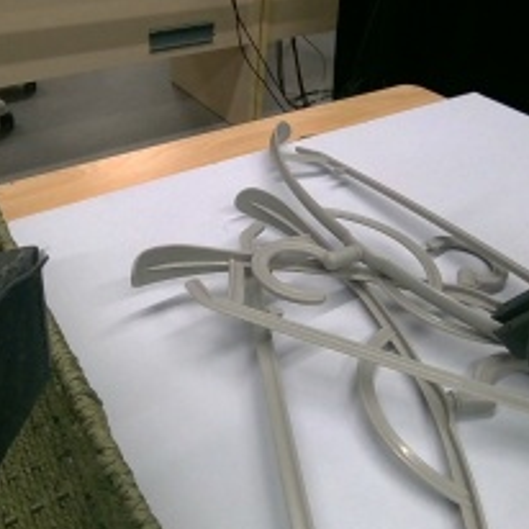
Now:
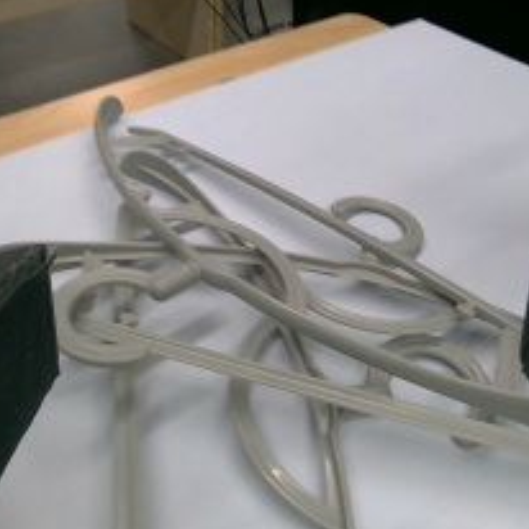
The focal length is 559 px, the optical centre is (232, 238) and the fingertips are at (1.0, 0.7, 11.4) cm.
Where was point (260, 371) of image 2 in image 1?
[389, 358]
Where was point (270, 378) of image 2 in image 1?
[398, 364]
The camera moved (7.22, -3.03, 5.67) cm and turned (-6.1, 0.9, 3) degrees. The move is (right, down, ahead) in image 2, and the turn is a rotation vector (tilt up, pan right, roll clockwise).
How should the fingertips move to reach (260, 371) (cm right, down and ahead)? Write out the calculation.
Match in image 1: (389, 358)
Lens distortion: small
With the camera's turn undone = (389, 358) rotated by (6.1, -0.9, -3) degrees = (382, 289)
Parallax in x = 382 − 260 = 122 px
Pixels from centre = 382 − 232 = 150 px
Depth = (focal length × move right − pixels from centre × move ahead) / parallax = (559 × 7.22 − 150 × 5.67) / 122 = (4035.98 − 850.5) / 122 = 3185.48 / 122 = 26.1 cm
Right of the camera = (x − centre x) × depth / focal length = (260 − 232) × 26.1 / 559 = 1.3 cm
Down from the camera = (y − centre y) × depth / focal length = (371 − 238) × 26.1 / 559 = 6.2 cm
Offset = (right, down, depth) − fingertips = (1.3, 6.2, 26.1) − (1.0, 0.7, 11.4) = (0.3, 5.5, 14.7) cm
Between the fingers? no
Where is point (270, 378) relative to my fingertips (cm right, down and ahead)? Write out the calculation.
Match in image 1: (398, 364)
Lens distortion: small
With the camera's turn undone = (398, 364) rotated by (6.1, -0.9, -3) degrees = (390, 294)
Parallax in x = 390 − 270 = 120 px
Pixels from centre = 390 − 232 = 158 px
Depth = (focal length × move right − pixels from centre × move ahead) / parallax = (559 × 7.22 − 158 × 5.67) / 120 = (4035.98 − 895.86) / 120 = 3140.12 / 120 = 26.2 cm
Right of the camera = (x − centre x) × depth / focal length = (270 − 232) × 26.2 / 559 = 1.8 cm
Down from the camera = (y − centre y) × depth / focal length = (378 − 238) × 26.2 / 559 = 6.6 cm
Offset = (right, down, depth) − fingertips = (1.8, 6.6, 26.2) − (1.0, 0.7, 11.4) = (0.8, 5.9, 14.8) cm
Between the fingers? no
